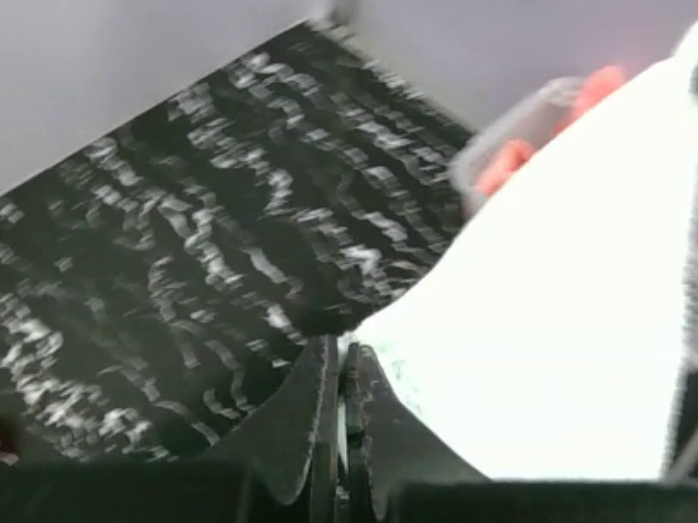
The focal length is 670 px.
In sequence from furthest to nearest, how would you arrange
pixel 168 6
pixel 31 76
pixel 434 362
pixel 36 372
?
pixel 168 6 → pixel 31 76 → pixel 36 372 → pixel 434 362

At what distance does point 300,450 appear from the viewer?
0.083m

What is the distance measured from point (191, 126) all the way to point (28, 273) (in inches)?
10.83

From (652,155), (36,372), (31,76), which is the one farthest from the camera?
(31,76)

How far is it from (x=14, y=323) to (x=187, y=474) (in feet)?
2.432

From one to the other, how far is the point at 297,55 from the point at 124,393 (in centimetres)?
54.0

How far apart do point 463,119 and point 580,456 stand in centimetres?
80.1

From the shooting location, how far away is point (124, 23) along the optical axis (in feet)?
2.498

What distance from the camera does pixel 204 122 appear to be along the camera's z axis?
2.853 feet

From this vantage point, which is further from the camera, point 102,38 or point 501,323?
point 102,38

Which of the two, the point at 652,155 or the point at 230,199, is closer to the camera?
the point at 652,155

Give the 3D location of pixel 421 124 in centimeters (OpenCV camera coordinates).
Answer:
(9.6, -18.4, 89.8)

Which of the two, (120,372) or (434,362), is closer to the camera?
(434,362)

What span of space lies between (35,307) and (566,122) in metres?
0.628

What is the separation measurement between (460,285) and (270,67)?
84.0cm

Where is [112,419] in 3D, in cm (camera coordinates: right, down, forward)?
(-22.8, 15.2, 64.1)

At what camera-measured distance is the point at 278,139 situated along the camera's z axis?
86.2cm

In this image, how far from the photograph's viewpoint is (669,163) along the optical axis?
0.671 feet

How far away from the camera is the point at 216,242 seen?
0.765m

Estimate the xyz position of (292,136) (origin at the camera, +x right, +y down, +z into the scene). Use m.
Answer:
(-0.073, -0.162, 0.868)

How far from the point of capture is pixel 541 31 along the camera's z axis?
826 mm

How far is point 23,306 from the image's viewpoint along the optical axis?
701mm

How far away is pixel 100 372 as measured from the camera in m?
0.667
